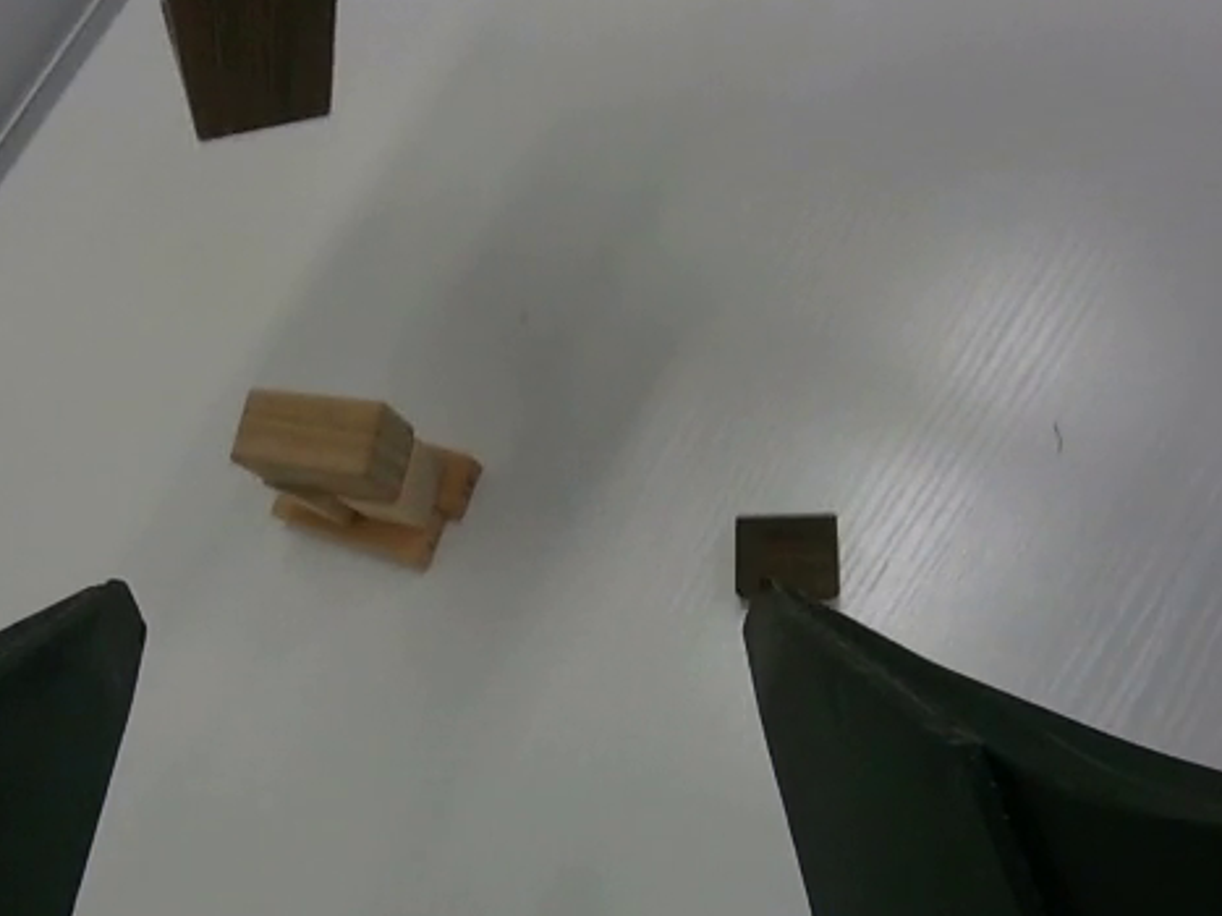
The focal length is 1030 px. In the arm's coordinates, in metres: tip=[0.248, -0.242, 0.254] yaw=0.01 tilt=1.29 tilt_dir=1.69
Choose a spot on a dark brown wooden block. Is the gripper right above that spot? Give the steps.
Dark brown wooden block: at (791, 550)
Where the gripper would land: (704, 789)
Offset right in the picture ≈ 0.041 m
Offset up in the picture ≈ 0.078 m
Picture right, in the arm's axes = (cos(yaw), sin(yaw)) = (cos(0.01), sin(0.01)) = (1.000, 0.010)
Picture up, in the arm's axes = (-sin(yaw), cos(yaw)) = (-0.010, 1.000)
Move = offset right * picture right + offset up * picture up = 0.041 * (1.000, 0.010) + 0.078 * (-0.010, 1.000) = (0.040, 0.078) m
Goal = tip + move = (0.248, -0.242) + (0.040, 0.078) = (0.288, -0.164) m
Distance to move = sqrt(0.040^2 + 0.078^2) = 0.088 m
Lined up (within 0.02 m)? 0.088 >= 0.02, so no
